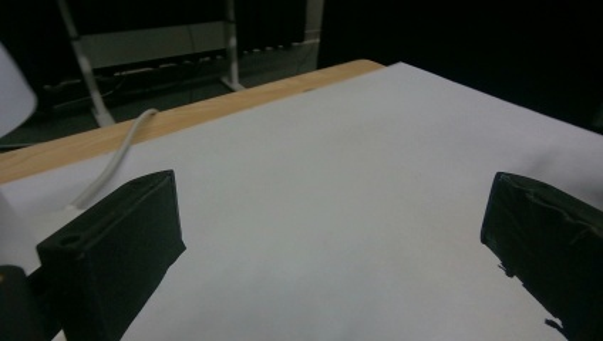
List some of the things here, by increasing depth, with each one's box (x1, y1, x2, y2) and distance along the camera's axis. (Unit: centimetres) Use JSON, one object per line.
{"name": "white paper sheet", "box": [1, 64, 603, 341], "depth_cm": 31.5}
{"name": "black curtain", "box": [319, 0, 603, 128], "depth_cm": 76.8}
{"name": "white metal frame", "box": [57, 0, 245, 126], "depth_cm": 144.7}

